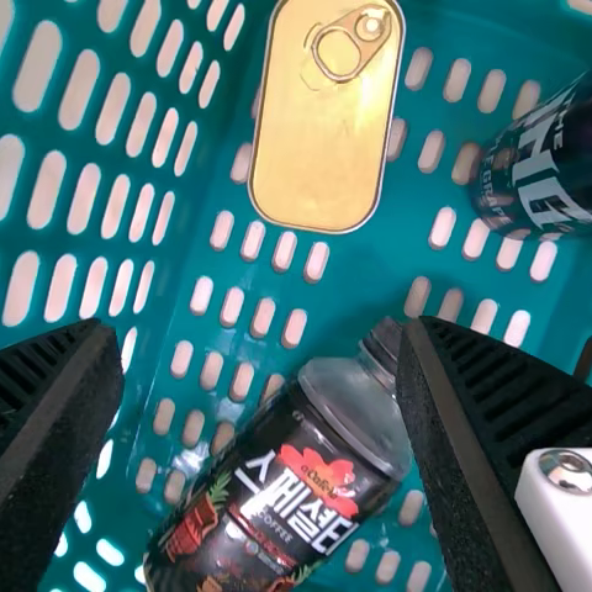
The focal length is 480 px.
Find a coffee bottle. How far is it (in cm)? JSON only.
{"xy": [287, 487], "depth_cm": 19.4}
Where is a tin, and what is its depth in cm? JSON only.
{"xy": [327, 117], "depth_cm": 20.0}
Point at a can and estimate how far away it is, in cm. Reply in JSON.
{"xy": [577, 154], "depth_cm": 13.3}
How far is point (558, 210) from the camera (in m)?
0.159
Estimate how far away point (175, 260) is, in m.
0.250
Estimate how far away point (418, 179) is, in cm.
24.7
